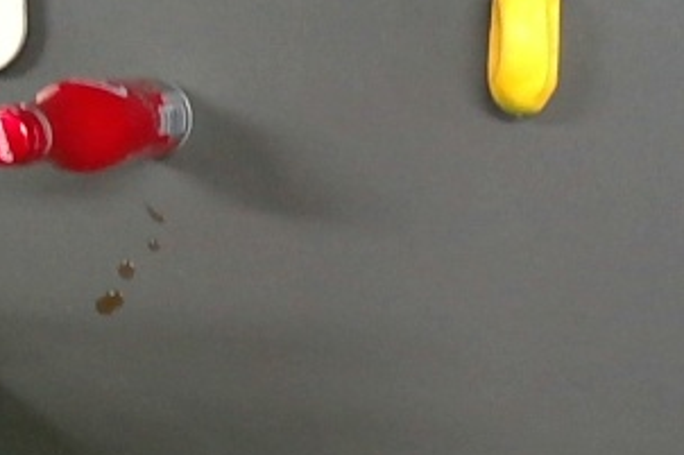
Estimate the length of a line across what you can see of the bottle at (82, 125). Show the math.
True span ~ 4.9 cm
Edge pixels: (82, 80), (82, 170)
Apparent span = 170 - 80 = 90 px
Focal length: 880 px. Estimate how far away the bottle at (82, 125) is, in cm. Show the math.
Distance from the camera = focal length * true span / apparent span = 880 * 4.9 / 90 = 47.9 cm
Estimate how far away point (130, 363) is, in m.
0.615
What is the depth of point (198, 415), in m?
0.620
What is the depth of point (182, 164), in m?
0.581
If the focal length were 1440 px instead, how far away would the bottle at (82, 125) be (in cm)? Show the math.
Distance from the camera = focal length * true span / apparent span = 1440 * 4.9 / 90 = 78.4 cm
